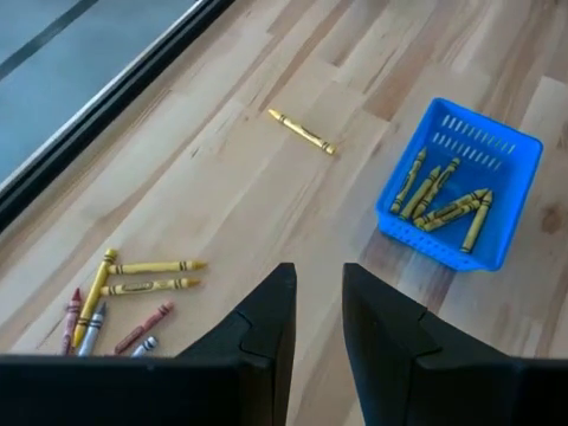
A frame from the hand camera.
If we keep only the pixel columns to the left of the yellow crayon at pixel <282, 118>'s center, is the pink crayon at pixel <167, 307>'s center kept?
yes
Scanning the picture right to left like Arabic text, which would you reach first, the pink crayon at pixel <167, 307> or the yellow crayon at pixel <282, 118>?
the yellow crayon
